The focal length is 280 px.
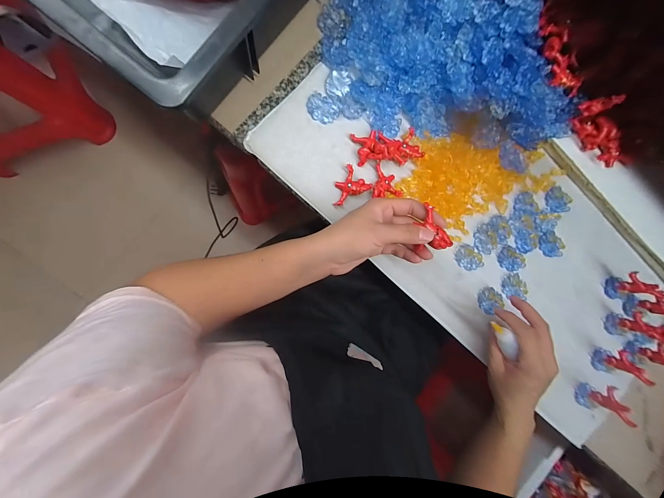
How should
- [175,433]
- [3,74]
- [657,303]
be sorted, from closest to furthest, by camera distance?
[175,433] < [657,303] < [3,74]

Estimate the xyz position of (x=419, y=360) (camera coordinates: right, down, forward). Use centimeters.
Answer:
(14.2, 18.2, 45.8)

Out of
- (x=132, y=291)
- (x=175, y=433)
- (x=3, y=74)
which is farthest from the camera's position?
(x=3, y=74)

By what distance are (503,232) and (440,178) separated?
0.11 meters

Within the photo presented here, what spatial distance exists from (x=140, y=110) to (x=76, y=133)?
18.7cm

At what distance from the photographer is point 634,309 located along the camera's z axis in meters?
0.38

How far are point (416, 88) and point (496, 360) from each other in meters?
0.32

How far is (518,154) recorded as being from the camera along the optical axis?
1.136 feet

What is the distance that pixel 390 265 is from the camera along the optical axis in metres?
0.35

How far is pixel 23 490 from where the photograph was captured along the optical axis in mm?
96

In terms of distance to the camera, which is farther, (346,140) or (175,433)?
(346,140)

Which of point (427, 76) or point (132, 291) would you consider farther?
point (427, 76)

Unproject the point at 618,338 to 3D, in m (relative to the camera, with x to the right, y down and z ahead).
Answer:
(0.386, 0.121, 0.379)

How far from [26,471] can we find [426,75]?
40.1 centimetres

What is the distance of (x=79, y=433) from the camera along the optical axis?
0.12 metres

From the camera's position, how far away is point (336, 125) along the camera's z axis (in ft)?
1.11

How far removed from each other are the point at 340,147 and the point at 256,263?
0.17 meters

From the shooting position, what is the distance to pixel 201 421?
0.15 metres

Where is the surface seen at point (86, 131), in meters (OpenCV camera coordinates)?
(-0.746, -0.355, 0.854)

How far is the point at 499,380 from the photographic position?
0.32m

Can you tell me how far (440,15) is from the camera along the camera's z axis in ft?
0.96

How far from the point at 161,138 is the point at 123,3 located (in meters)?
0.77

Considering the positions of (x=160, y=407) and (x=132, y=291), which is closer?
(x=160, y=407)
